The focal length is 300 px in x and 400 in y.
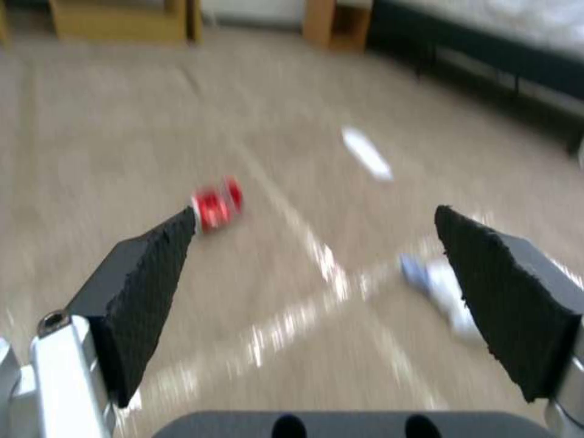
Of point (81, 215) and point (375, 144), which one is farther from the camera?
point (375, 144)

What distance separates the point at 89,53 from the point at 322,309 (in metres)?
1.213

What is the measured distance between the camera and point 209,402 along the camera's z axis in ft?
1.302

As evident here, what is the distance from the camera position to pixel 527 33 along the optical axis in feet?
4.929

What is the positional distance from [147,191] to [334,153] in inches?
20.99

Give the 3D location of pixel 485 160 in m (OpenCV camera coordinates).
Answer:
(0.693, -0.155, 1.066)

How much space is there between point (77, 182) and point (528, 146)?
1565 millimetres

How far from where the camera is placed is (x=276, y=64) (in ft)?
4.688

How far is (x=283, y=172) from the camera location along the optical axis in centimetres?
80.2

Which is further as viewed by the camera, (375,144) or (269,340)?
(375,144)

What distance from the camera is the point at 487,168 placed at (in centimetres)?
102.3

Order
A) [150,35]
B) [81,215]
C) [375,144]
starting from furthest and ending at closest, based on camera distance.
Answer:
[150,35], [375,144], [81,215]

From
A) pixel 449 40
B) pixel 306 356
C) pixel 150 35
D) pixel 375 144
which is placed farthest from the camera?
pixel 449 40

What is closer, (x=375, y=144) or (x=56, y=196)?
(x=56, y=196)

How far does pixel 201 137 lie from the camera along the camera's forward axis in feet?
2.802

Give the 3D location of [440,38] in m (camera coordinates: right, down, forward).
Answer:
(0.929, -0.850, 1.867)

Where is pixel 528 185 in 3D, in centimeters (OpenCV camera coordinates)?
(78.7, -8.1, 98.9)

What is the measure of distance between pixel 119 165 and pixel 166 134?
0.164m

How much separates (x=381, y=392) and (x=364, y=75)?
1340mm

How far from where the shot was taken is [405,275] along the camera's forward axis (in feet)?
2.027

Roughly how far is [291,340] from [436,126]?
103.1 cm

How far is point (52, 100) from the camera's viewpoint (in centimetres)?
86.0

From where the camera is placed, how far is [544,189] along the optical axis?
38.84 inches
